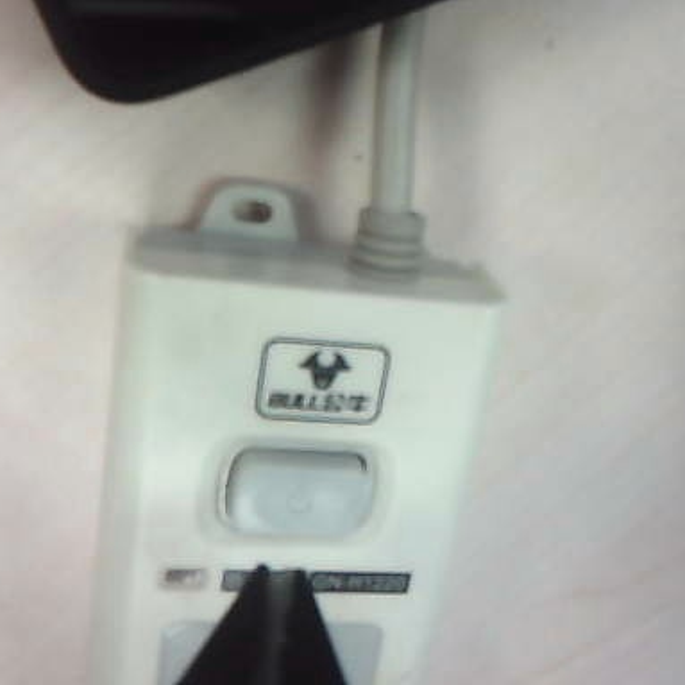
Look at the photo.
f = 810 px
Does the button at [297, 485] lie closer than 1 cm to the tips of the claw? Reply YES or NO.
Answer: NO
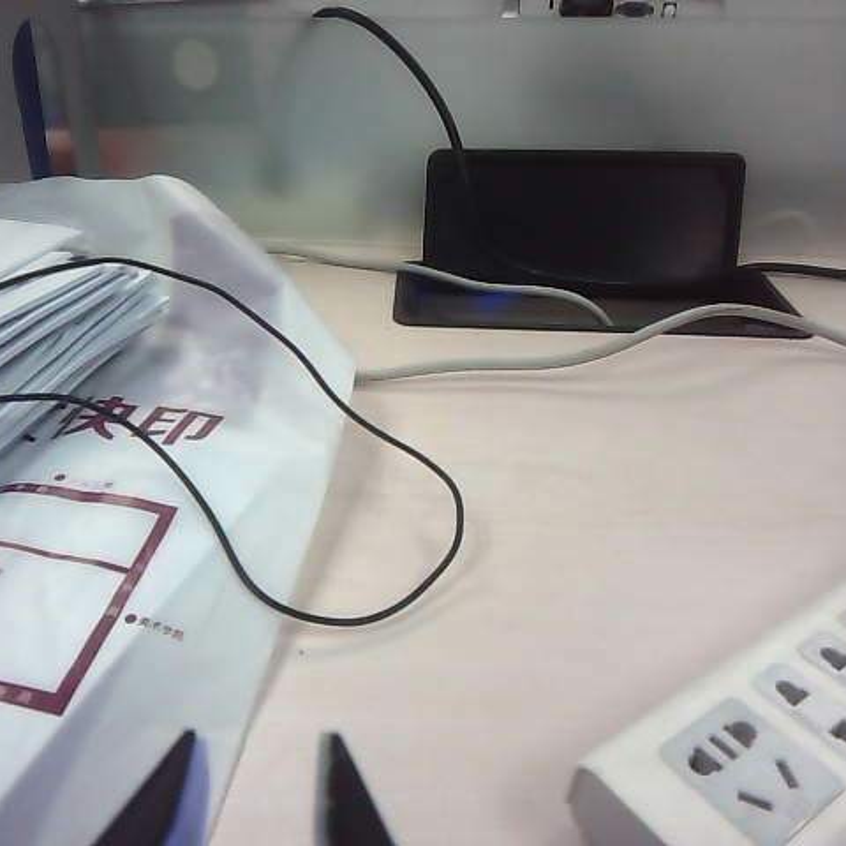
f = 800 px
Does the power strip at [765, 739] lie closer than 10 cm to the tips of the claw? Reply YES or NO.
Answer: NO
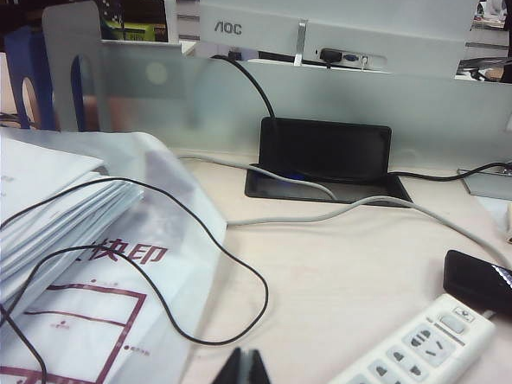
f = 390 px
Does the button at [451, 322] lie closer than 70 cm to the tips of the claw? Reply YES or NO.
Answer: YES
